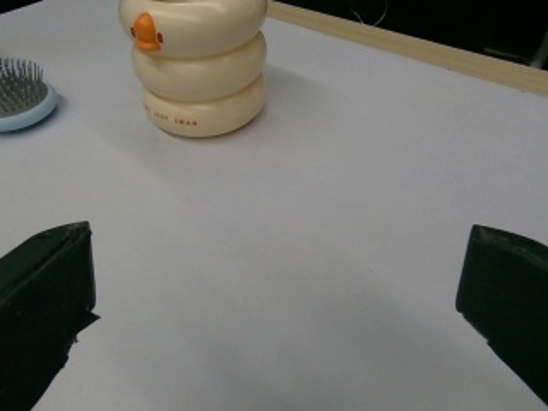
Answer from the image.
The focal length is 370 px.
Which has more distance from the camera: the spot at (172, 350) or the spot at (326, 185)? In terms of distance to the camera, between the spot at (326, 185) and the spot at (172, 350) the larger belongs to the spot at (326, 185).
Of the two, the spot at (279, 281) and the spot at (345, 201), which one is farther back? Of the spot at (279, 281) and the spot at (345, 201), the camera is farther from the spot at (345, 201).
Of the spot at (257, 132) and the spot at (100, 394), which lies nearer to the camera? The spot at (257, 132) and the spot at (100, 394) differ in depth, and the closer of them is the spot at (100, 394).
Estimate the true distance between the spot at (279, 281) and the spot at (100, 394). The actual distance between the spot at (279, 281) and the spot at (100, 394) is close to 4.1 inches.
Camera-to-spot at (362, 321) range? From the lens, the spot at (362, 321) is about 7.6 inches away.
